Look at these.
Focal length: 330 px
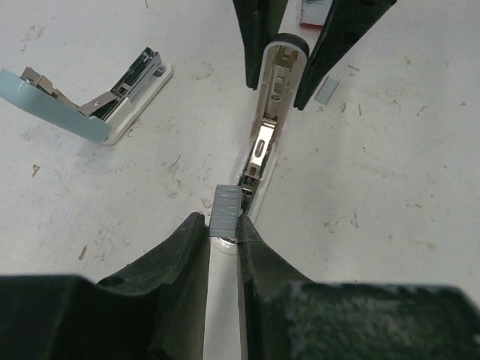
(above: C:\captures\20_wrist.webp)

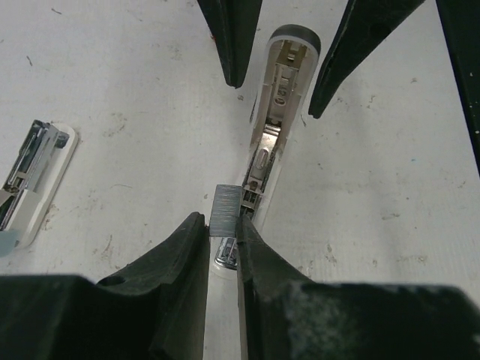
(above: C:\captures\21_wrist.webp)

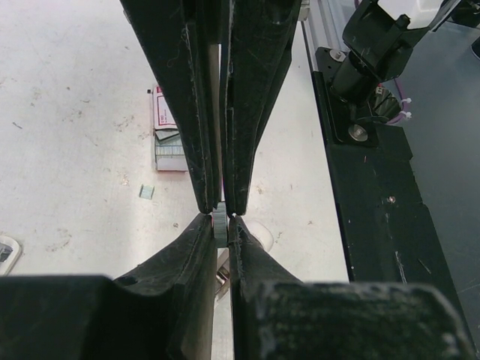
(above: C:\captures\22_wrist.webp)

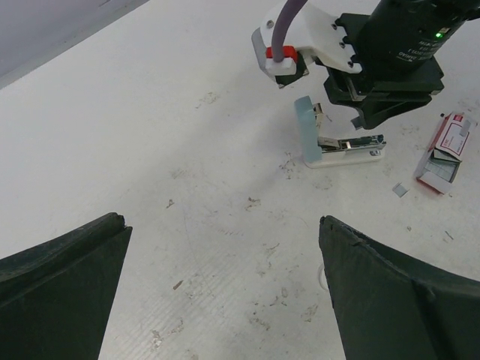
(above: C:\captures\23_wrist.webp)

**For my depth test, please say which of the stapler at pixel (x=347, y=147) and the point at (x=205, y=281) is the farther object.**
the stapler at pixel (x=347, y=147)

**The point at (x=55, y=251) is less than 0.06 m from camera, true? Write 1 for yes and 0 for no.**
0

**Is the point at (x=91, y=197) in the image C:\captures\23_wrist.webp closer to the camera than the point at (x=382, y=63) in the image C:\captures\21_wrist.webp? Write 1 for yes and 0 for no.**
0

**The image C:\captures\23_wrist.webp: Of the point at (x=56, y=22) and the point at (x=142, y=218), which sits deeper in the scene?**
the point at (x=56, y=22)

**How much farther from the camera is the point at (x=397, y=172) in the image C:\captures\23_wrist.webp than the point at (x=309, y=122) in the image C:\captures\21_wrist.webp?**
0.137 m

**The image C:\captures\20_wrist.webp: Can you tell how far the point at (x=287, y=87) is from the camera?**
0.204 m

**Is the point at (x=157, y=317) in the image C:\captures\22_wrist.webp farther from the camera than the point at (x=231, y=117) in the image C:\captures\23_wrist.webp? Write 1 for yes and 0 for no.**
0

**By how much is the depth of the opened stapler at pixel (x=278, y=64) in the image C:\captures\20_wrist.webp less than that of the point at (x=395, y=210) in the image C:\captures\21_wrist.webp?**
0.064 m

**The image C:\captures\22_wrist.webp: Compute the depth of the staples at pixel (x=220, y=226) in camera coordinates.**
0.131 m

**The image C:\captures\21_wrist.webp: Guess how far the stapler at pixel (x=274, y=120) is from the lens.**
0.213 m

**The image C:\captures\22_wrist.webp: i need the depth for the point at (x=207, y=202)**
0.127 m

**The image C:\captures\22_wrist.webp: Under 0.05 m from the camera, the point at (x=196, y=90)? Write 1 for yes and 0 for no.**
0

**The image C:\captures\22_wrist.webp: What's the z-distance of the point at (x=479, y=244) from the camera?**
0.434 m

